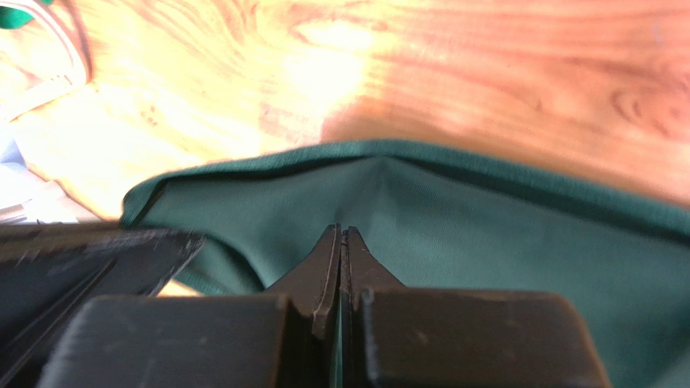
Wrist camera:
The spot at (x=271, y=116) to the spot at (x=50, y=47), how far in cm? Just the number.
29.0

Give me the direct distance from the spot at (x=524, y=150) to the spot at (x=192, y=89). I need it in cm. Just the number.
19.5

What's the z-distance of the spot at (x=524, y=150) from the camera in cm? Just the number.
12.2

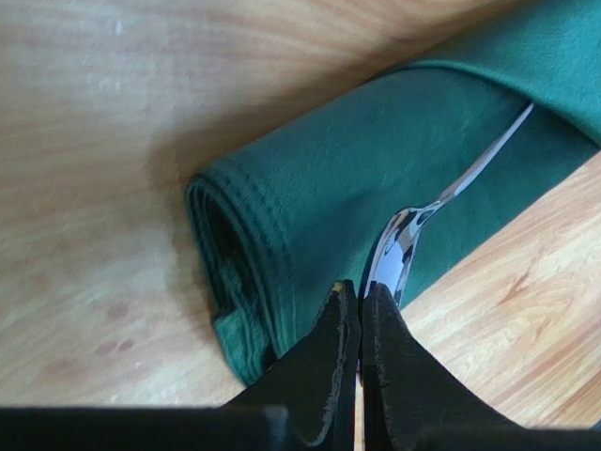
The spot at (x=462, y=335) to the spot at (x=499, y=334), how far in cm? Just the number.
3.3

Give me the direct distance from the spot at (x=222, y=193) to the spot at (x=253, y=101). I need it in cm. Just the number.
3.1

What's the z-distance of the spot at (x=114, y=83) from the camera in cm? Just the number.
13.5

